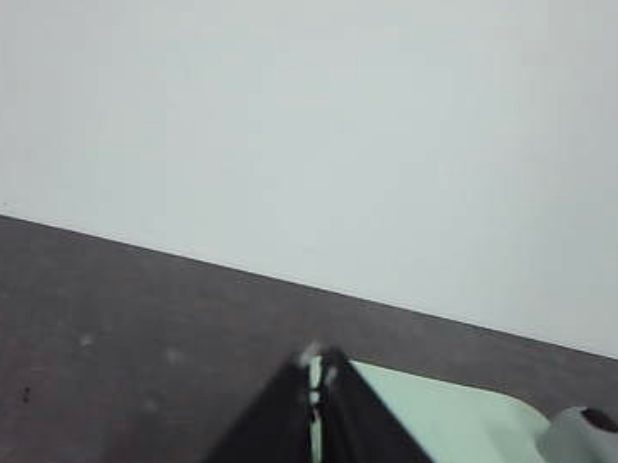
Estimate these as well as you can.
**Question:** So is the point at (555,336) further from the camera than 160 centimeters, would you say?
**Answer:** no

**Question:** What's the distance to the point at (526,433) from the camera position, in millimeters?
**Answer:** 458 millimeters

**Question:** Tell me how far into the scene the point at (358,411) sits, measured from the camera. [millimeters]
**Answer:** 99 millimeters

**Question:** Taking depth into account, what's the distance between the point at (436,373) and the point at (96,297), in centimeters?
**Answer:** 30.4 centimeters

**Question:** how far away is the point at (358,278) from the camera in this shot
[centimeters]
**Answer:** 81.3 centimeters

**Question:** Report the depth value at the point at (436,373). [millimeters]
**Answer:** 701 millimeters

